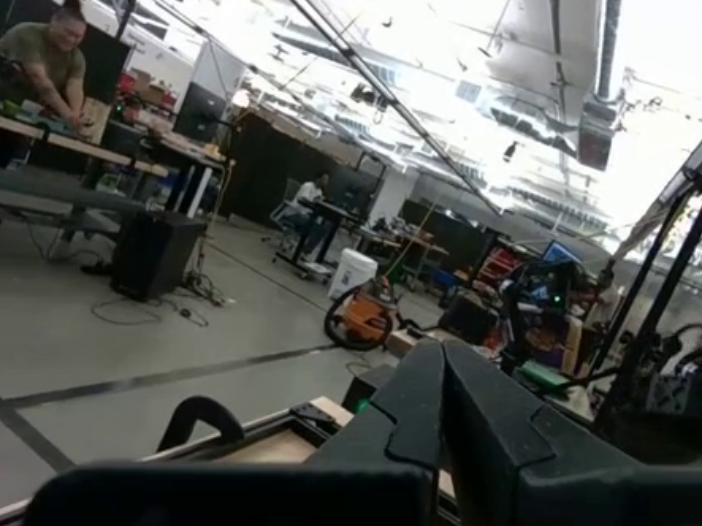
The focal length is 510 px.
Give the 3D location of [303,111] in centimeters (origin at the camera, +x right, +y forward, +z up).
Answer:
(-55.7, 630.0, 182.2)

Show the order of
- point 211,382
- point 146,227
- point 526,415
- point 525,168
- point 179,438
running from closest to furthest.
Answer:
1. point 526,415
2. point 179,438
3. point 211,382
4. point 146,227
5. point 525,168

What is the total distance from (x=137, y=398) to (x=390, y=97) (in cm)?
458.0

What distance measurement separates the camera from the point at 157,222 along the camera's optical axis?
12.480 ft

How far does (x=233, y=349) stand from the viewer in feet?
12.031

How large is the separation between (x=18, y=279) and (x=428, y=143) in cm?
427.6

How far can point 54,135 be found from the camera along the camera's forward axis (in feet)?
10.931

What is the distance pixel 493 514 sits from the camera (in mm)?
66

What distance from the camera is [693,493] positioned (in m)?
0.033

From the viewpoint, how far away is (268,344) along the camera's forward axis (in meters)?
4.051

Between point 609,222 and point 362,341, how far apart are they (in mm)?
3065

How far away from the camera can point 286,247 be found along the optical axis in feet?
21.914

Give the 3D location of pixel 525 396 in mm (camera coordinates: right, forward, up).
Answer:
(26, 74, -20)

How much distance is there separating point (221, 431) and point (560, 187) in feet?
18.612

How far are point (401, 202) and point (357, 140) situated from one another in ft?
3.079

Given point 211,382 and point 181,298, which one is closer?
point 211,382

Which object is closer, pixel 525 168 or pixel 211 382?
pixel 211 382

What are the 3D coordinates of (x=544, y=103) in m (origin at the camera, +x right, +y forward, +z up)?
(2.136, 5.507, 1.759)

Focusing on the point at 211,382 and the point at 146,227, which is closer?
the point at 211,382

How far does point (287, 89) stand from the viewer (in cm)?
626.5

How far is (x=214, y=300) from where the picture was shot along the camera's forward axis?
15.002ft

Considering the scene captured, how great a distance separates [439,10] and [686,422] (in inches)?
207.66

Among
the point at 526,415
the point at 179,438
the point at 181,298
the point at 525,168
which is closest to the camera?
the point at 526,415
